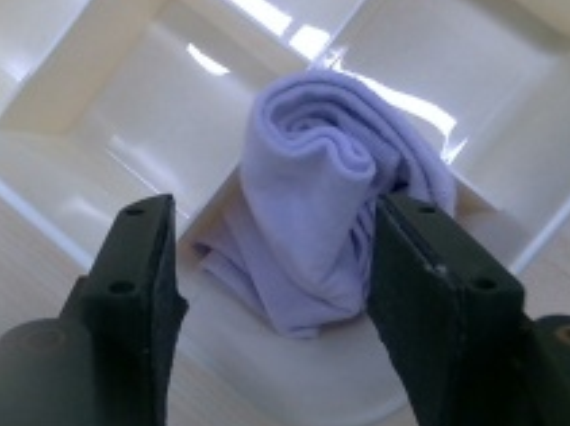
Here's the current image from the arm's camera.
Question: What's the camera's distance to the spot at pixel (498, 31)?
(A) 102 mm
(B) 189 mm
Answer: (B)

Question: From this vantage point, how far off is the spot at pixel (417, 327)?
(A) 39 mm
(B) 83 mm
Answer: (B)

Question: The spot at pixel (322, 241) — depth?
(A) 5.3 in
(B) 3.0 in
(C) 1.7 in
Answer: (A)

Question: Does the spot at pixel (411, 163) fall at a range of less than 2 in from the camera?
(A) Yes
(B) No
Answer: (B)

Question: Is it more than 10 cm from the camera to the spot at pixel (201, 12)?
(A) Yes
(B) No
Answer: (A)

